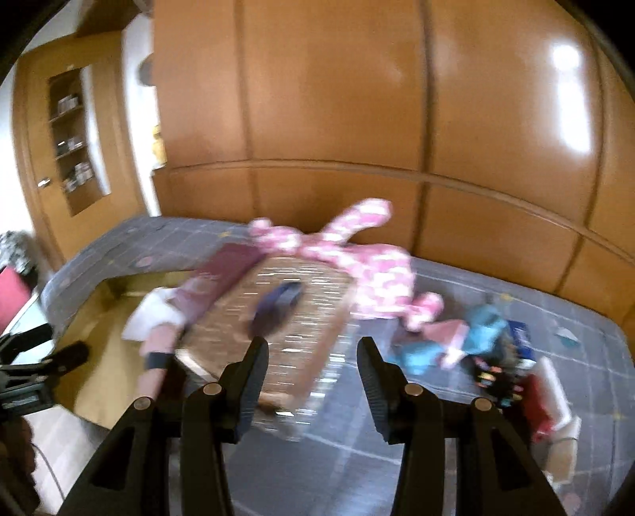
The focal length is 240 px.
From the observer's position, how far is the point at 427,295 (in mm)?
313

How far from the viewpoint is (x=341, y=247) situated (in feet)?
0.93

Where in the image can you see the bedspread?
(436, 473)

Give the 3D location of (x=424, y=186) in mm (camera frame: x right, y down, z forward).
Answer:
(208, -169, 396)

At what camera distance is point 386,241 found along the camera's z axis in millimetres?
497

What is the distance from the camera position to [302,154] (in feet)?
1.51

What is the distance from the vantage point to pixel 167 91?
0.47 metres

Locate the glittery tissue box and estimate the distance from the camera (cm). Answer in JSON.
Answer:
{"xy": [286, 317], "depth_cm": 20.7}

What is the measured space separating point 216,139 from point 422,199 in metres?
0.51

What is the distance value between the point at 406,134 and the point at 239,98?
37.4 cm

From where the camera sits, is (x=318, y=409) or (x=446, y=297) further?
(x=446, y=297)

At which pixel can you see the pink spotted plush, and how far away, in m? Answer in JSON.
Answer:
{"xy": [357, 258], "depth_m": 0.271}

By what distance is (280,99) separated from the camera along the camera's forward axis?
399mm

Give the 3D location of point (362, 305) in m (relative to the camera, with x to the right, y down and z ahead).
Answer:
(0.057, 0.031, 0.271)

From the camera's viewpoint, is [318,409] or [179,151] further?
[179,151]

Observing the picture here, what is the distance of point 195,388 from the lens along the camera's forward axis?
0.819 feet

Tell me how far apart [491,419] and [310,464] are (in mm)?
198

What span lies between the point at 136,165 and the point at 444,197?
2.18 metres

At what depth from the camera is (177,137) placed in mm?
559

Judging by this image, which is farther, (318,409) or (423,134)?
(423,134)
